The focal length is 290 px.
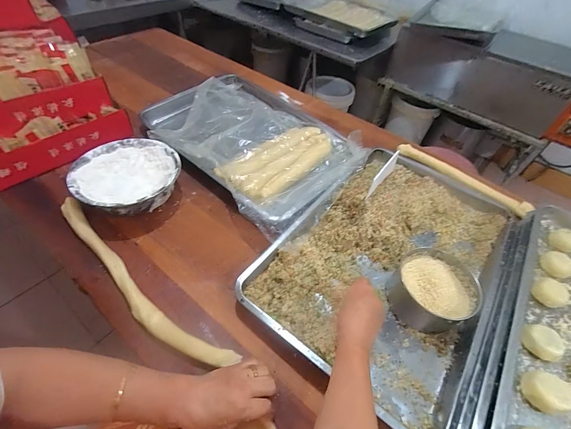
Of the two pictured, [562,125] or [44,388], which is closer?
[44,388]

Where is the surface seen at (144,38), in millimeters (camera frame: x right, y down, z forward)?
(-618, -769, 1255)

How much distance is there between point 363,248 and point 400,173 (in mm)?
243

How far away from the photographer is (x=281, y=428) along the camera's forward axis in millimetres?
408

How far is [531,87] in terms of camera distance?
1.284 m

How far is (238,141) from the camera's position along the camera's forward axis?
78.2cm

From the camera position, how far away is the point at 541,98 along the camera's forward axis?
128.4 centimetres

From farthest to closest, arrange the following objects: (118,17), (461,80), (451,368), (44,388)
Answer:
(118,17), (461,80), (451,368), (44,388)

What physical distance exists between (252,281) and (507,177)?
5.381ft

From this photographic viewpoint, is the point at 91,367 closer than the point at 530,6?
Yes

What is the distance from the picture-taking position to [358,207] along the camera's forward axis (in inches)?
25.98

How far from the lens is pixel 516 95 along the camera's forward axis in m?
1.340

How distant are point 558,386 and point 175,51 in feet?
4.887

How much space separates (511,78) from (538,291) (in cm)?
123.9

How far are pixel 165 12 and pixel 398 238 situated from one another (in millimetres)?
1845

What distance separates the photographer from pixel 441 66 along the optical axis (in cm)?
148.4

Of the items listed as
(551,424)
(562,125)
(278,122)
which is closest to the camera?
(551,424)

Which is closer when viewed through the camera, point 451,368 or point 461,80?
point 451,368

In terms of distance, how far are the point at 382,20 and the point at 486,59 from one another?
0.570 metres

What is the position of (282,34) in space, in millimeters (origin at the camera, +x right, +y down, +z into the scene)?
(-16, -995, 1582)

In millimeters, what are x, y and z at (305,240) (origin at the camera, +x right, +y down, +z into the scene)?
(43, 56, 609)

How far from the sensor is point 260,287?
0.564 meters

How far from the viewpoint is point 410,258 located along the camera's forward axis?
0.559 m
